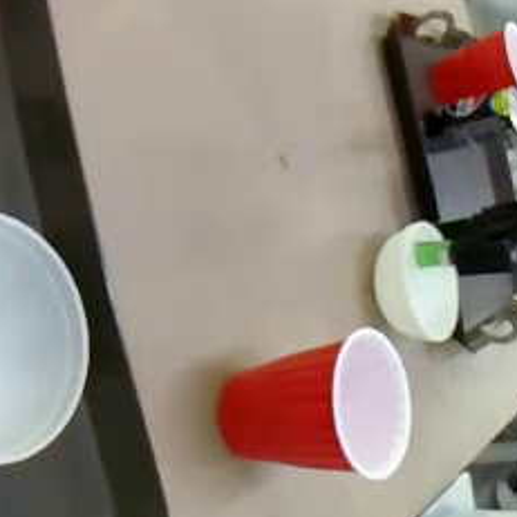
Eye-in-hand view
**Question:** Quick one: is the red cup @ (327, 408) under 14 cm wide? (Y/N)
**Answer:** Y

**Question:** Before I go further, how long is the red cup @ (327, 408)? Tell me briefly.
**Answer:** Roughly 12.6 cm at its longest.

